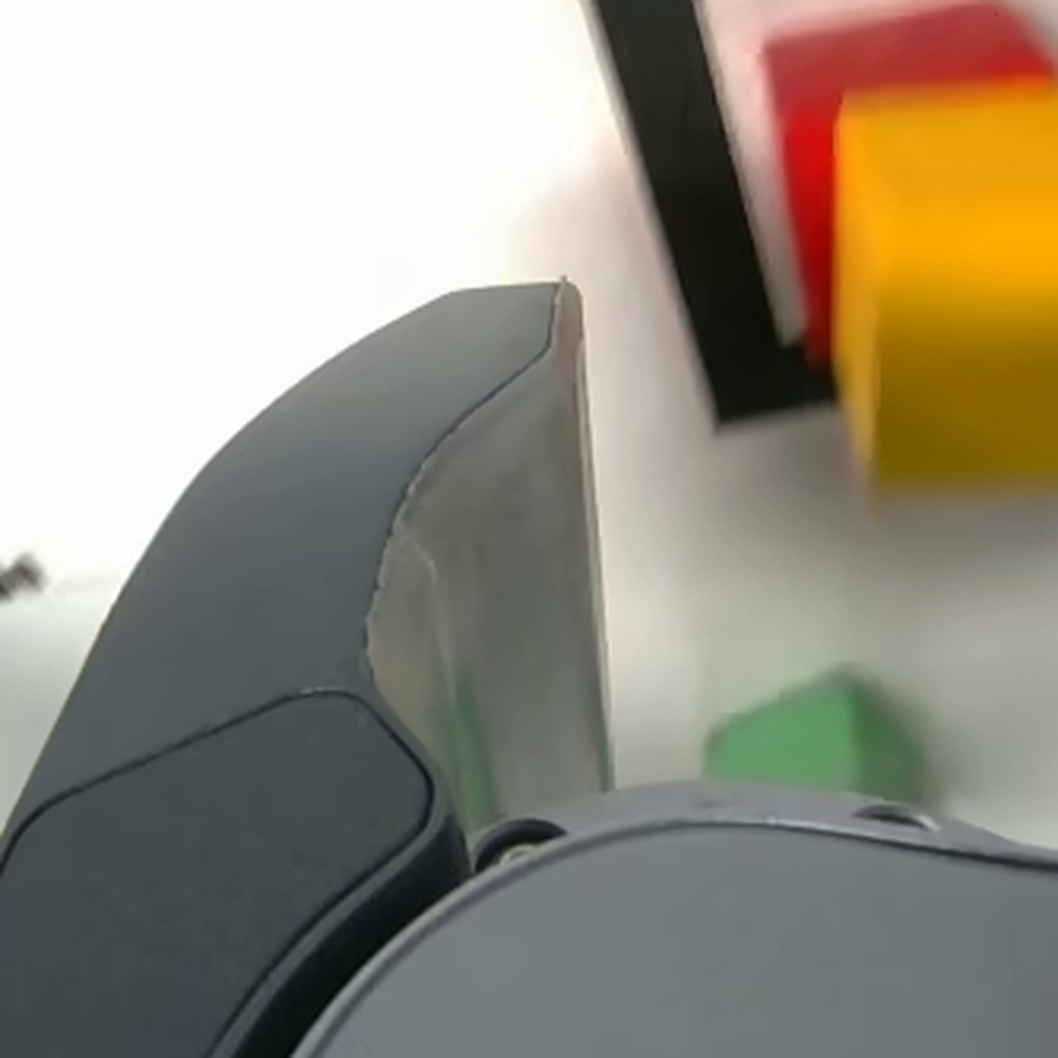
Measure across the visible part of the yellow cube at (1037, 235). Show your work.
True size ≈ 5.4 cm
Opposite edges: (1037, 90), (1037, 486)
Apparent size = 486 - 90 = 396 px
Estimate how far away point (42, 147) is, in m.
0.229
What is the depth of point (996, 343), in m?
0.151
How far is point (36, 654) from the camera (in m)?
0.301
